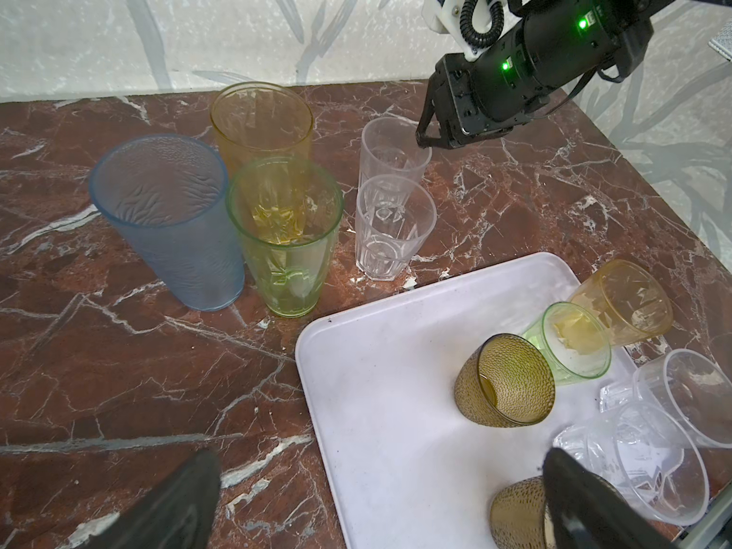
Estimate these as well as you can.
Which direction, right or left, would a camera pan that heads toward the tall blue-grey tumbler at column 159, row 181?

left

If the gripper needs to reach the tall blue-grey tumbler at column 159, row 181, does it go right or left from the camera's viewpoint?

left

